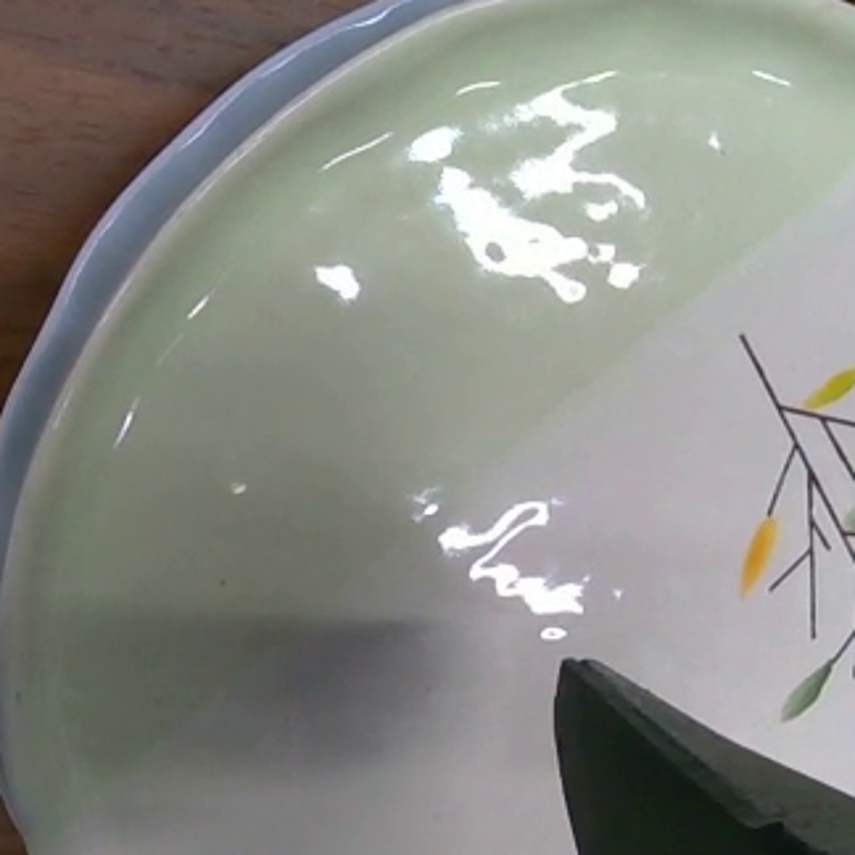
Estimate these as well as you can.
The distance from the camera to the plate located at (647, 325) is 17 cm.
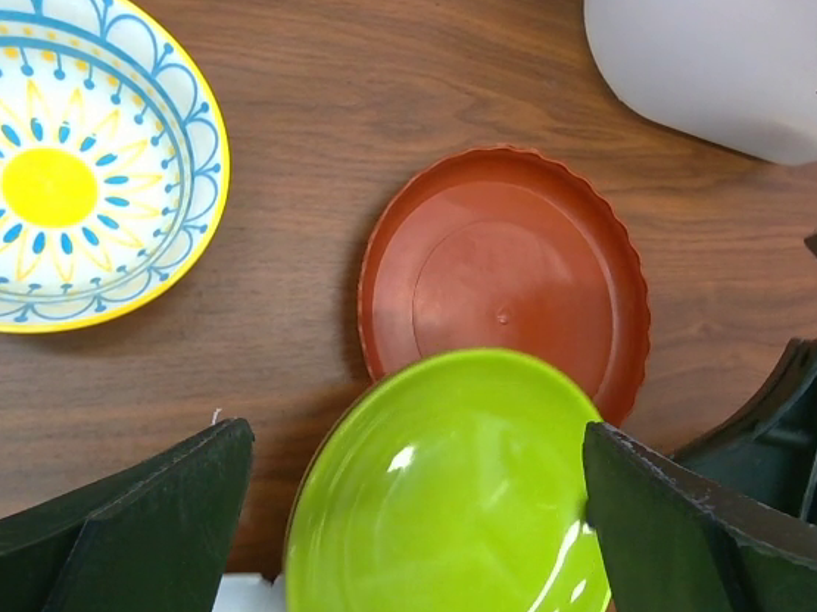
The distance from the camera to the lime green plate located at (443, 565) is 23 cm.
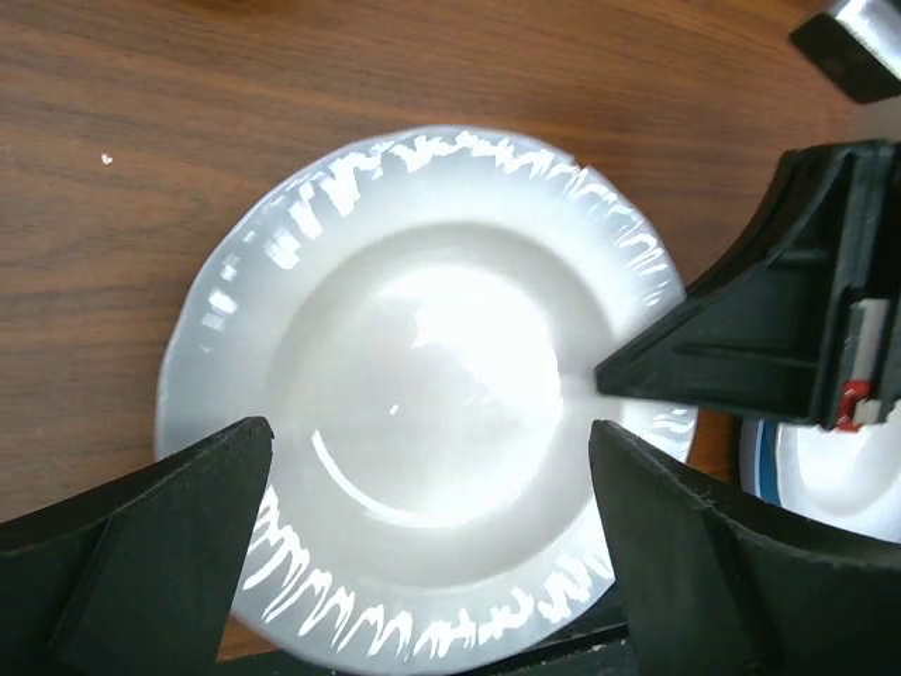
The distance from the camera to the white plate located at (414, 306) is 22 cm.
